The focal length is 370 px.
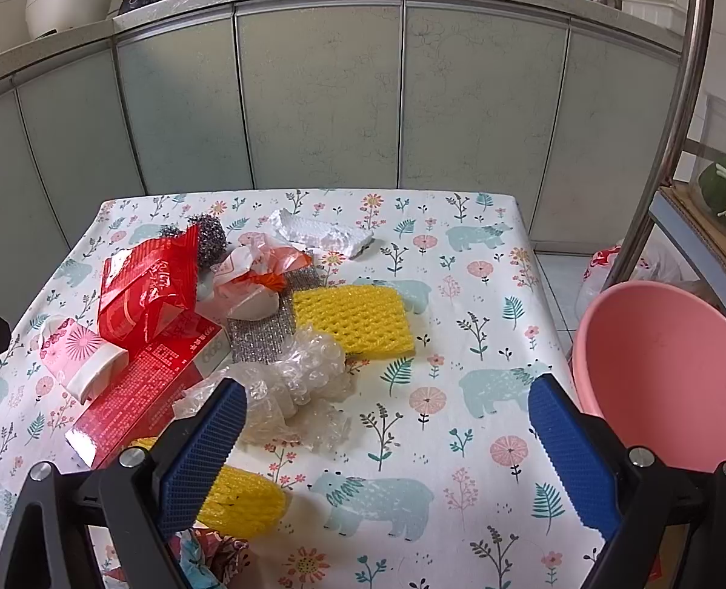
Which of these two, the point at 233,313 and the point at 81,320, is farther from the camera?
the point at 81,320

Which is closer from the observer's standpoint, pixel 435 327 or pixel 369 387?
pixel 369 387

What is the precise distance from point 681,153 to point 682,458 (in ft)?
1.33

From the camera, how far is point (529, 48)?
2.181ft

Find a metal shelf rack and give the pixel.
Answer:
(683, 76)

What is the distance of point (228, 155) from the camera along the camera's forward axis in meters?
0.92

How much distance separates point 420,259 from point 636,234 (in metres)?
0.40

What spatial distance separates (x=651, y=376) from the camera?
1.042ft

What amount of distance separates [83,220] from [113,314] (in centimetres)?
77.2

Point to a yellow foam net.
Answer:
(353, 317)

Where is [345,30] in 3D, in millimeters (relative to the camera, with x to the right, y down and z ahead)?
(-50, -590, 686)

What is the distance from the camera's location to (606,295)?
0.27 meters

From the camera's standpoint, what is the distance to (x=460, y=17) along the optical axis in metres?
0.64

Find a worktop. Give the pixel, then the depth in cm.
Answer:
(446, 481), 18.8 cm

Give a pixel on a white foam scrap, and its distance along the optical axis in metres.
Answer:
(320, 230), 0.346 metres

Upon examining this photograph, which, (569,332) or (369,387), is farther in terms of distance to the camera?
(569,332)

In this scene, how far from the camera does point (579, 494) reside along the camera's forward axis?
0.07m

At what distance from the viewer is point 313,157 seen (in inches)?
36.10

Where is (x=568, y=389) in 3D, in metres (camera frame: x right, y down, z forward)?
(0.134, 0.065, 0.214)

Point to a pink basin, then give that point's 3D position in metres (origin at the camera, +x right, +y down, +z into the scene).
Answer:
(676, 378), at (0.338, 0.098, 0.293)

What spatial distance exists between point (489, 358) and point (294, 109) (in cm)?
80.6

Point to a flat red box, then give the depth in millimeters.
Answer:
(143, 391), 204 millimeters

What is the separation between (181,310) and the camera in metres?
0.23
